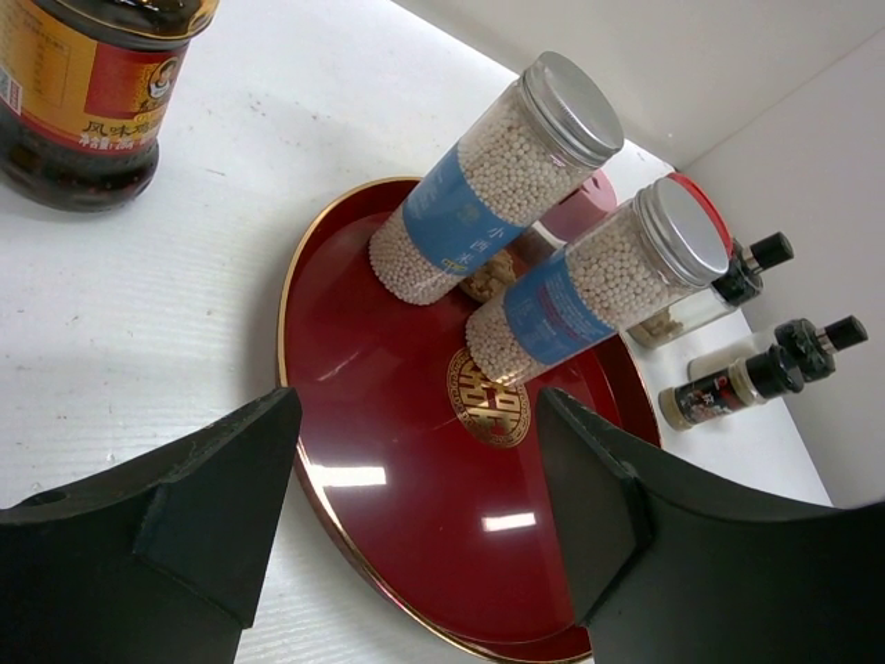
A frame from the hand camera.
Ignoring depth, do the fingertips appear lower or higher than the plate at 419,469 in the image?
In the image, the fingertips appear higher than the plate at 419,469.
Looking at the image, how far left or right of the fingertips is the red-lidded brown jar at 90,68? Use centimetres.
Estimate: 11.0 centimetres to the left.
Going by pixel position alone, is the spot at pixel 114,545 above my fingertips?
No.
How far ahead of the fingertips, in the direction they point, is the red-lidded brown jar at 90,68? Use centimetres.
About 10.2 centimetres along the axis.
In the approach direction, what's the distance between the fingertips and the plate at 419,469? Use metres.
That'd be 0.048 metres.
